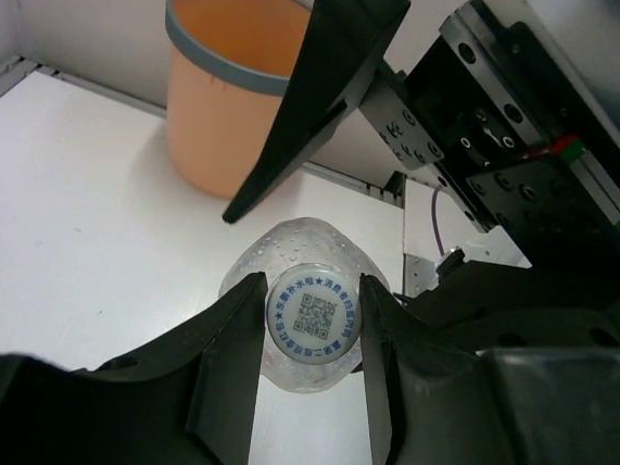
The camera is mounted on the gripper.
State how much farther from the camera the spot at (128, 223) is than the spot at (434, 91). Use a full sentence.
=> Relative to the camera, the spot at (128, 223) is deeper than the spot at (434, 91) by 47.3cm.
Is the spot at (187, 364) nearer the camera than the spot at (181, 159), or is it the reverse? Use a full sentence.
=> In this photo, of the spot at (187, 364) and the spot at (181, 159), the one closer to the camera is the spot at (187, 364).
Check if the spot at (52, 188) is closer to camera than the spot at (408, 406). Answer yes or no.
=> No
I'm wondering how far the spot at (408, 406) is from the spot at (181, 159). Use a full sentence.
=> The real-world distance between the spot at (181, 159) and the spot at (408, 406) is approximately 65.7cm.
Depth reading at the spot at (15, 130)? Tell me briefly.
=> The spot at (15, 130) appears at a camera distance of 65.2cm.
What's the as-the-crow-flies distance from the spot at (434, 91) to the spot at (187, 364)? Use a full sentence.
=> Taking depth into account, the spot at (434, 91) and the spot at (187, 364) are 11.7cm apart.
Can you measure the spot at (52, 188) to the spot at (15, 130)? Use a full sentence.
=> The real-world distance between the spot at (52, 188) and the spot at (15, 130) is approximately 12.7cm.
